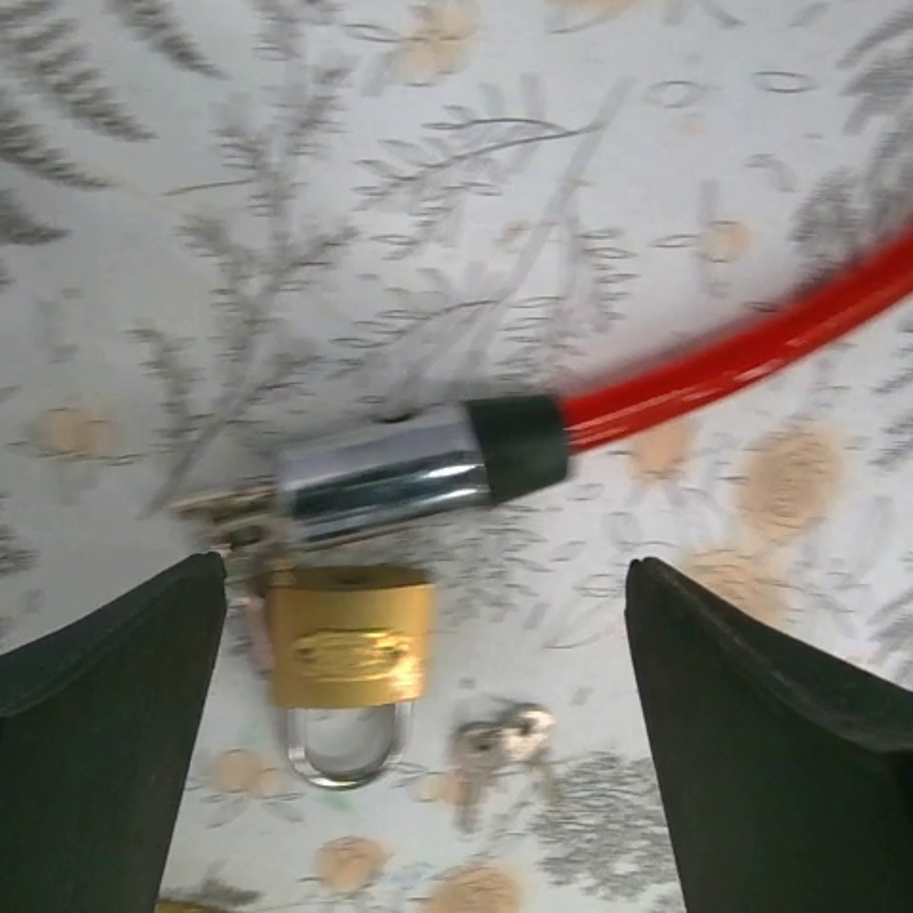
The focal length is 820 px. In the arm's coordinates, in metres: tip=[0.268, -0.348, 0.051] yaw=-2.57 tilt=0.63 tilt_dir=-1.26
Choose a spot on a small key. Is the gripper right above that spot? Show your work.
Small key: at (482, 759)
Going straight down, the gripper lands at: (405, 522)
Error right in the image ≈ 0.023 m
Error up in the image ≈ -0.075 m
Image right, in the arm's axes = (cos(yaw), sin(yaw)) = (cos(-2.57), sin(-2.57)) = (-0.841, -0.541)
Image up, in the arm's axes = (-sin(yaw), cos(yaw)) = (0.541, -0.841)
Move = error right × image right + error up × image up = 0.023 × (-0.841, -0.541) + (-0.075) × (0.541, -0.841) = (-0.060, 0.051) m
Goal = tip + move = (0.268, -0.348) + (-0.060, 0.051) = (0.208, -0.297) m
Distance to move = √((-0.060)² + 0.051²) = 0.079 m
Lined up (within 0.02 m)? 0.079 ≥ 0.02, so no
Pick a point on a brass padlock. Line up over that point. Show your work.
Brass padlock: at (347, 613)
Going straight down, the gripper lands at: (405, 522)
Error right in the image ≈ -0.012 m
Error up in the image ≈ -0.023 m
Image right, in the arm's axes = (cos(yaw), sin(yaw)) = (cos(-2.57), sin(-2.57)) = (-0.841, -0.541)
Image up, in the arm's axes = (-sin(yaw), cos(yaw)) = (0.541, -0.841)
Move = error right × image right + error up × image up = -0.012 × (-0.841, -0.541) + (-0.023) × (0.541, -0.841) = (-0.002, 0.026) m
Goal = tip + move = (0.268, -0.348) + (-0.002, 0.026) = (0.266, -0.322) m
Distance to move = √((-0.002)² + 0.026²) = 0.026 m
Lined up before the move (within 0.02 m)? 0.026 ≥ 0.02, so no
